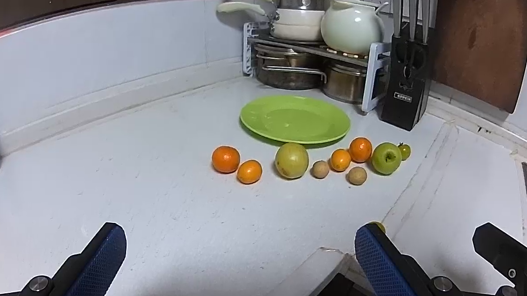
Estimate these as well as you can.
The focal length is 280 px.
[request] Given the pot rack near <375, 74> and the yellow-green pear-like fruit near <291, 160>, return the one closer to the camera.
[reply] the yellow-green pear-like fruit
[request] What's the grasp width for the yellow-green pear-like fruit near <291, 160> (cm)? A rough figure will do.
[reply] roughly 5 centimetres
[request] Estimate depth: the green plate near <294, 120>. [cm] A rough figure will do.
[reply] roughly 57 centimetres
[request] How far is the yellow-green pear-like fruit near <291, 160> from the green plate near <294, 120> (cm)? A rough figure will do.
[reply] roughly 20 centimetres
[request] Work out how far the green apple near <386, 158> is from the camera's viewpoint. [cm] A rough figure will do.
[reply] roughly 39 centimetres
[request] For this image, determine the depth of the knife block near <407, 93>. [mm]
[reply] roughly 524 millimetres
